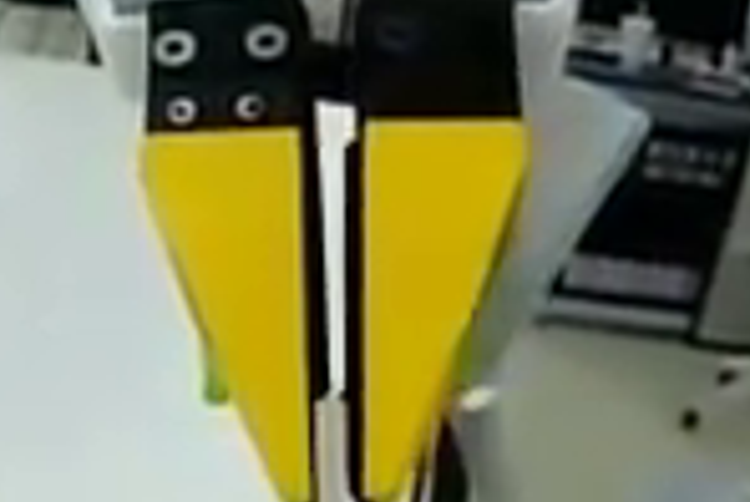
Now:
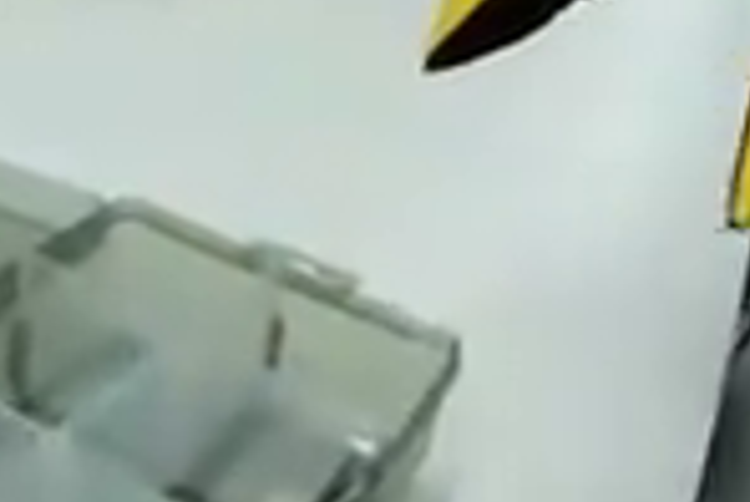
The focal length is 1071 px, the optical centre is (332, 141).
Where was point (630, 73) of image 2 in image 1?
hidden
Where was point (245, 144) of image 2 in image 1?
out of view
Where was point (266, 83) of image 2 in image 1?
out of view
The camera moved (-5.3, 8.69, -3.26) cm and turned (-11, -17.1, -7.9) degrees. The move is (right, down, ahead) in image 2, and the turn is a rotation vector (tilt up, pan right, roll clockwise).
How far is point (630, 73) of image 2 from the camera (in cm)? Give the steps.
Match in image 1: hidden, so can't triangulate
Estimated depth ≈ 69.3 cm
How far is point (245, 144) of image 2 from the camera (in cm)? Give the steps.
Match in image 1: out of view, so can't triangulate
Estimated depth ≈ 48.8 cm
